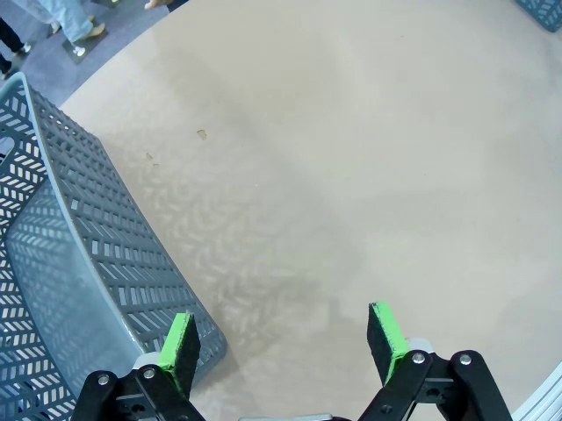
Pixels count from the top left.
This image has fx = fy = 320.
The photo places point (x=45, y=84) at a depth of 60.5 in.
Straight-line distance, point (x=185, y=291) to point (x=142, y=106): 8.0 in.
The range from the camera to point (x=432, y=393) is 3.2 in.
From the viewpoint of this photo, point (x=142, y=106) is 12.2 in away.
In the real scene, point (x=11, y=246) and point (x=406, y=93) are separated by 19.3 in, point to point.
